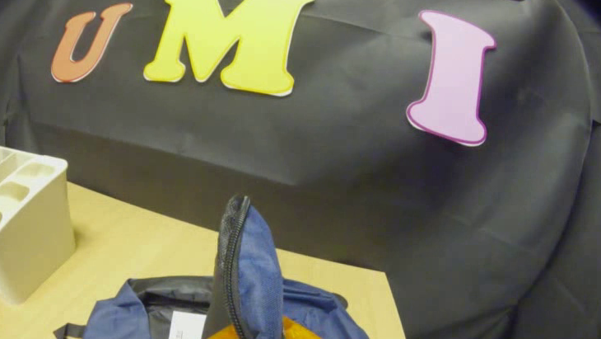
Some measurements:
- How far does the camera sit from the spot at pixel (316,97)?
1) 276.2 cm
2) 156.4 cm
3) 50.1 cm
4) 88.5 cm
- 3
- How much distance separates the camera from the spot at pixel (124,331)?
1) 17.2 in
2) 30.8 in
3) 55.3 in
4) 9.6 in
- 4
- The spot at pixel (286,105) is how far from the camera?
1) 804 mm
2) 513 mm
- 2
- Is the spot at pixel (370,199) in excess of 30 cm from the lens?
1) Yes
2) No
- 1
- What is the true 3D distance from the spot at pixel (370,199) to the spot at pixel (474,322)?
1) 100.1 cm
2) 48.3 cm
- 2
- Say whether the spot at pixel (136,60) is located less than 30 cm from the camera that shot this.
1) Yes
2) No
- 2
